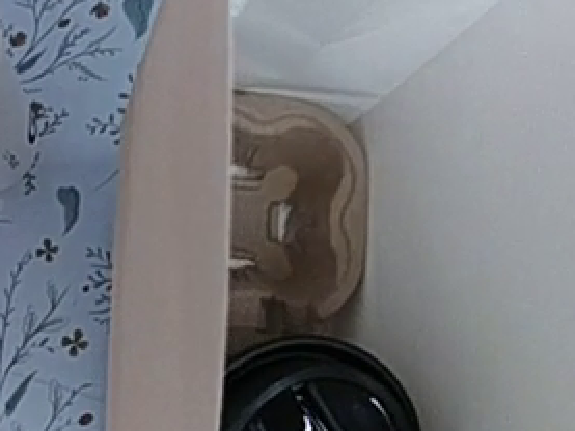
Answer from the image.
### Pick the nearer of point (449,148) and point (507,419).
Point (507,419)

### Pick the nearer of point (316,245) and point (67,81).
Point (316,245)

### Pick the nearer of point (90,276) and point (387,96).
Point (387,96)

### From the camera, how far is point (441,384) in cm?
Approximately 25.4 cm

### Tell me how far it is between point (67,81) and point (507,419). Use cm.
Approximately 31.5 cm

### So how far is point (441,384) from point (316,245) in cm?
Approximately 9.2 cm

### How far is point (90,276) from point (387,96) in cm?
Approximately 18.7 cm

